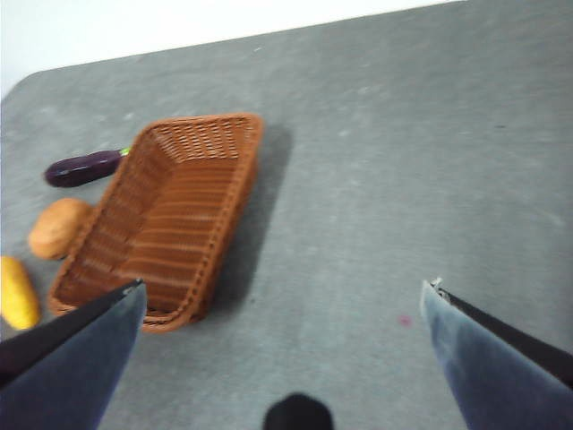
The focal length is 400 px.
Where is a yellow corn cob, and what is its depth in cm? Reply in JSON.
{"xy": [18, 293], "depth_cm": 49.7}
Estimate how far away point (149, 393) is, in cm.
40.2
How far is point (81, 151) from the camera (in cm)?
68.8
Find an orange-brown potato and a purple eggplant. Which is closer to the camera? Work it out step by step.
Orange-brown potato: pixel (58, 227), depth ≈ 51.8 cm
Purple eggplant: pixel (82, 167), depth ≈ 60.4 cm
Compare the depths: 51.8 < 60.4
Closer to the camera: orange-brown potato
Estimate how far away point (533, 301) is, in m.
0.35
